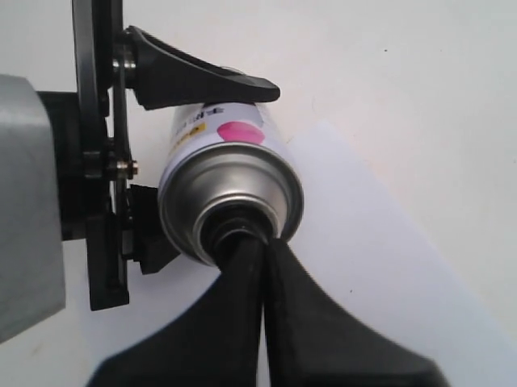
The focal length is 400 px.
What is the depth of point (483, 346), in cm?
19.2
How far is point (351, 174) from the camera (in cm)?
26.3
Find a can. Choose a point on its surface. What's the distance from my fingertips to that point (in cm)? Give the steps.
Where the fingertips would meet: at (262, 288), depth ≈ 12.0 cm
Can: at (230, 185), depth ≈ 14.2 cm
Forward = object depth − fingertip depth = 14.2 − 12.0 = 2.2 cm
Right of the fingertips ≈ -1.1 cm
Down from the fingertips ≈ -3.1 cm
Straight-line distance = √(forward² + right² + down²) = √(2.2² + (-1.1)² + (-3.1)²) = 4.0 cm
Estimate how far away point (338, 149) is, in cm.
27.7
